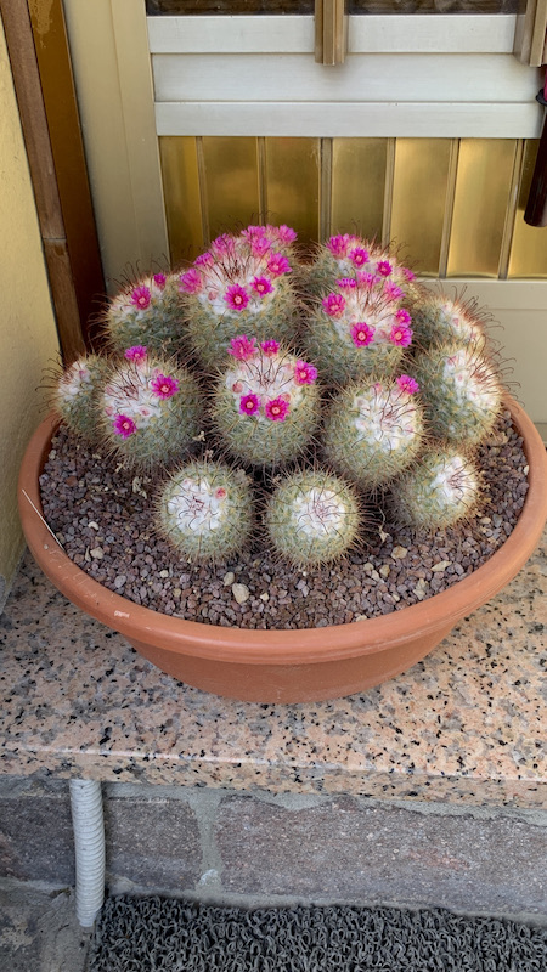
object width the white corrugated pipe: 24 millimeters
the round cactus at x=240, y=292 grip opening: 90 millimeters
the cactus cluster est. width: 330 millimeters
straight-line distance the white corrugated pipe at x=88, y=848 to the round cactus at x=240, y=292: 482 millimeters
